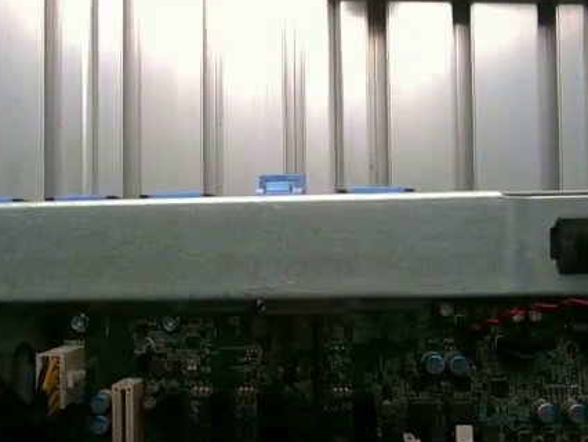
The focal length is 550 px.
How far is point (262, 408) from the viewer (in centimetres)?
23.1

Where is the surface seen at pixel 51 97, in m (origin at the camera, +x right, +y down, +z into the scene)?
(-0.118, -0.060, 0.266)

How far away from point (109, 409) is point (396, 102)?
19.1 cm

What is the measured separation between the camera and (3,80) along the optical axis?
0.877 feet

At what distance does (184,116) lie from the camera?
0.26 meters

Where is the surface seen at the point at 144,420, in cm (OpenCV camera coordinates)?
(-6.6, 8.7, 23.1)

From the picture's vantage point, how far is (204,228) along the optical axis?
89 millimetres

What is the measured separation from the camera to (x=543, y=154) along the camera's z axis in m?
0.25

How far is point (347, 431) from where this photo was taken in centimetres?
23.0

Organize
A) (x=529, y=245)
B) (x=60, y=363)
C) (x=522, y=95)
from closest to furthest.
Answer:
(x=529, y=245)
(x=60, y=363)
(x=522, y=95)

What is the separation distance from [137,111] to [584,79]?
210 mm

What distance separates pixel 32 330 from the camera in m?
0.23

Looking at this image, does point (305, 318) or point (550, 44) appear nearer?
point (305, 318)

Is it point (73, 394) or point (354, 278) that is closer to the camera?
point (354, 278)

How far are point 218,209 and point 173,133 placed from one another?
0.599 feet

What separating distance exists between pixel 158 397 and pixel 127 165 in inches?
4.31

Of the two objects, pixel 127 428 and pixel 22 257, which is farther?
pixel 127 428

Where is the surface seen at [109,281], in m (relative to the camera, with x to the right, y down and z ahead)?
(-0.031, 0.010, 0.089)

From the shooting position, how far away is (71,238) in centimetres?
9.0

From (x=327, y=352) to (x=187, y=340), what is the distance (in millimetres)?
62

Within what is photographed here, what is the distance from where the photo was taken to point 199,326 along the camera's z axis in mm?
237

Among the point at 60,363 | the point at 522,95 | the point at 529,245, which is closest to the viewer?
the point at 529,245

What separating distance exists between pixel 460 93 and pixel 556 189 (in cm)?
6.3
